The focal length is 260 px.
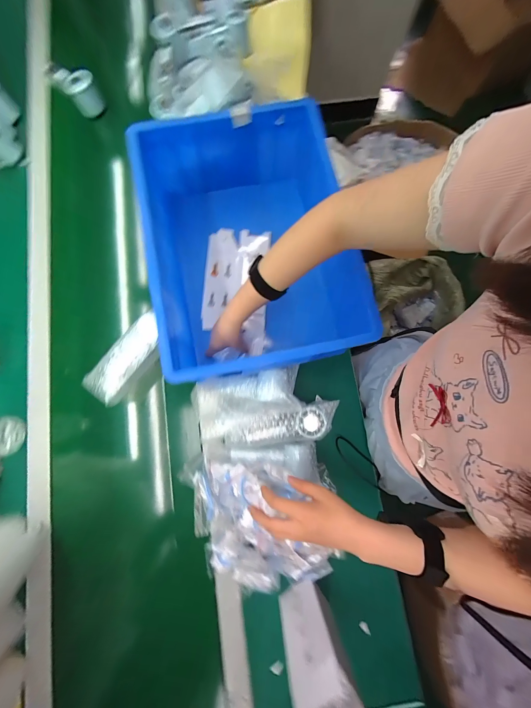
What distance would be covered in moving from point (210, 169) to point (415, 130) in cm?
104.2

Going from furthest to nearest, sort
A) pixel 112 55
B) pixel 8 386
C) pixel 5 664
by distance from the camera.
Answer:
pixel 112 55
pixel 8 386
pixel 5 664

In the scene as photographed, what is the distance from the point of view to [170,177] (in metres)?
0.54

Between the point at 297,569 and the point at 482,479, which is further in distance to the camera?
the point at 297,569

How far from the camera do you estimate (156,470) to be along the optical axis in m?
0.97

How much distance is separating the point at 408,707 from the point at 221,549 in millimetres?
424

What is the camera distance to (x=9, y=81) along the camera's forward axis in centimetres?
124.7

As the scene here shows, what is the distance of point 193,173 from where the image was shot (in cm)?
55.2

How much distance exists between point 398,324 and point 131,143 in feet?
2.92

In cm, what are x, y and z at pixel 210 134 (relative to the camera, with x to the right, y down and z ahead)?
(-10.5, -41.5, 48.8)

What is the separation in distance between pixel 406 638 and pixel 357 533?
1.387ft

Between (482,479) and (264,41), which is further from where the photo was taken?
(264,41)

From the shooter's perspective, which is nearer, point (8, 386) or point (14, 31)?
point (8, 386)

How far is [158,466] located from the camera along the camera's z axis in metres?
0.97

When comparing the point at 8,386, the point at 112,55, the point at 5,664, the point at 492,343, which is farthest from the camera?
the point at 112,55

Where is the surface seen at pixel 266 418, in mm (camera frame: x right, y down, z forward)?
(2, 118, 460)

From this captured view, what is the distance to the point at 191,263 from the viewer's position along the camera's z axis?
63.5cm

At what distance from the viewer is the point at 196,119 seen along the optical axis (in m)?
0.46

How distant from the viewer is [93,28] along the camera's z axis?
923 mm

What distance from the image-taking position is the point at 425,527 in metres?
0.34

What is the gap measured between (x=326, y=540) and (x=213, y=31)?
98.4 centimetres

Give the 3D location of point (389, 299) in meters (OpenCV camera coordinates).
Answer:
(0.384, -0.164, 0.793)

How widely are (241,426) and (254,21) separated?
0.97m
